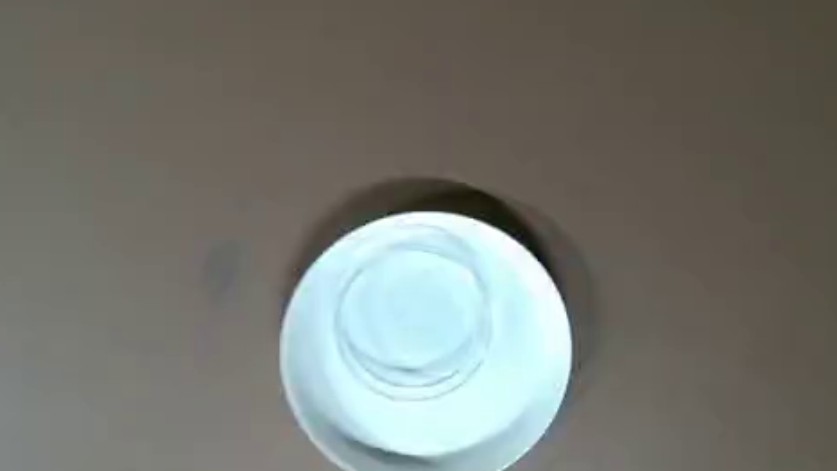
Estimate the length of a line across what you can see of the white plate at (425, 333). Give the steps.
Actual span ≈ 18.4 cm
Opposite edges: (282, 351), (570, 351)
Apparent span = 570 − 282 = 288 px
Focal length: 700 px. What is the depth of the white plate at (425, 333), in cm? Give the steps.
Depth = focal length × actual span / apparent span = 700 × 18.4 / 288 = 44.7 cm
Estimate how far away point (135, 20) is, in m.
0.401
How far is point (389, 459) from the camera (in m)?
0.470
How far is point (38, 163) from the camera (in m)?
0.417
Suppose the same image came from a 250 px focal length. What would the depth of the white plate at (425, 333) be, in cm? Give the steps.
Depth = focal length × actual span / apparent span = 250 × 18.4 / 288 = 16.0 cm
